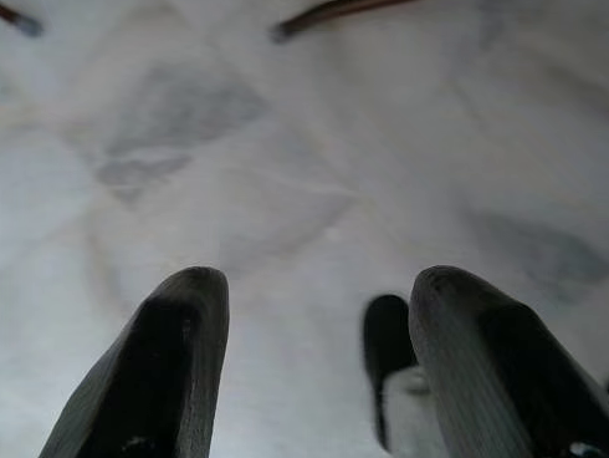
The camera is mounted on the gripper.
Does the spot at 404,49 fall at a range of less than 410mm from the camera? Answer in JSON.
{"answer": false}

distance from the spot at 404,49 to the spot at 451,60 in mm? Answer in JSON.
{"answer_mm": 77}

Can you estimate how far the spot at 82,69 is from the spot at 325,76 in mm? Answer in JSON.
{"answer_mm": 375}

what is distance between the spot at 316,416 and the spot at 341,263
(Unit: mm) Answer in JSON.
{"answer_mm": 202}

Give me the depth of the spot at 316,416. (Unit: mm) Answer in JSON.
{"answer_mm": 647}

